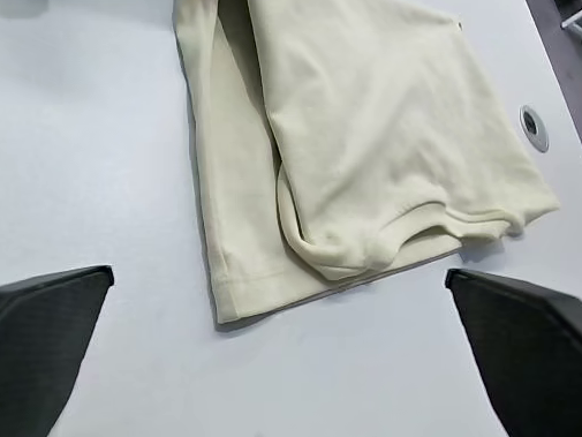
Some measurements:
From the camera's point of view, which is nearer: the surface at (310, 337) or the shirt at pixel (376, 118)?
surface at (310, 337)
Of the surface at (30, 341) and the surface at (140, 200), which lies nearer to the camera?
surface at (30, 341)
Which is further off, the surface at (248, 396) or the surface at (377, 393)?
surface at (377, 393)
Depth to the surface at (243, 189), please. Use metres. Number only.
0.195
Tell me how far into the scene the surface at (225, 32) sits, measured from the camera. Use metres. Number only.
0.224
